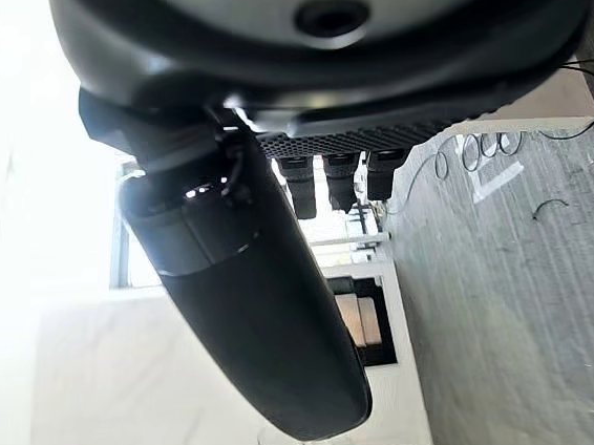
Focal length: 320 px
point (345, 181) farther than point (311, 400) by	101 mm.
point (245, 266) z-depth	62 mm.
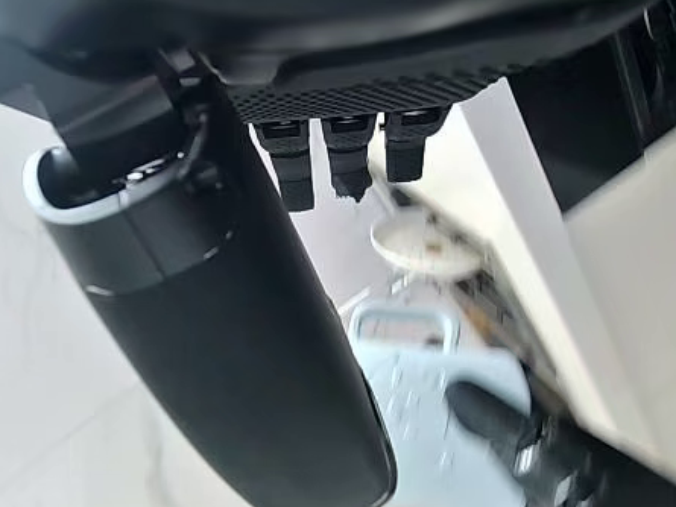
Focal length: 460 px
point (535, 342) farther than point (511, 228) by	201 mm.
point (132, 296) z-depth	67 mm.
